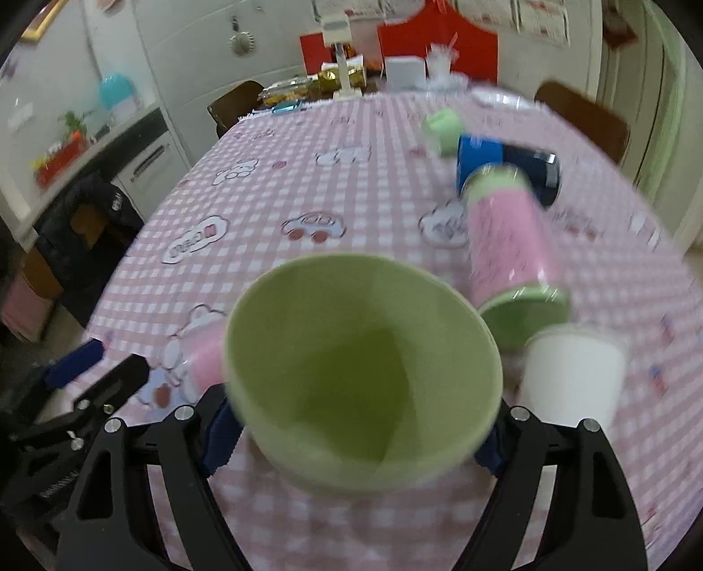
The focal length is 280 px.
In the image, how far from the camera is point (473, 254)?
0.169 metres

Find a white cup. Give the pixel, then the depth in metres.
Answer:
[576, 375], 0.090 metres

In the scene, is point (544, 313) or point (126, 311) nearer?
point (544, 313)

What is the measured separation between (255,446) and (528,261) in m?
0.199

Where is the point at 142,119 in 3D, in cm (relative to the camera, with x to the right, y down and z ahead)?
(-97.6, -77.5, 83.0)

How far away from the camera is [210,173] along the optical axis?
0.407 meters

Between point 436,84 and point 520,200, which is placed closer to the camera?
point 520,200

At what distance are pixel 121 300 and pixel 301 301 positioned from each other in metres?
0.301

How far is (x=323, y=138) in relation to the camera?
1.360 feet

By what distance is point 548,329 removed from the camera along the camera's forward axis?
112 mm

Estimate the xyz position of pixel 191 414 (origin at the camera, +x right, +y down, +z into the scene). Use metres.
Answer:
(-0.050, 0.041, 0.070)

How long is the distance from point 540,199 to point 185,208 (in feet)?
1.502

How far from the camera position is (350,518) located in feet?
0.387

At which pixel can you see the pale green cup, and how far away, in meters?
[361, 375], 0.128 meters

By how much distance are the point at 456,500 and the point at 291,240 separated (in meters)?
0.254

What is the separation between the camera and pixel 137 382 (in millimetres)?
106

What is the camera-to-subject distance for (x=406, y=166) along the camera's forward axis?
323 mm

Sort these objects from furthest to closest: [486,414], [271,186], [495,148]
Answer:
[271,186], [495,148], [486,414]

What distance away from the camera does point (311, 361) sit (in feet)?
0.389
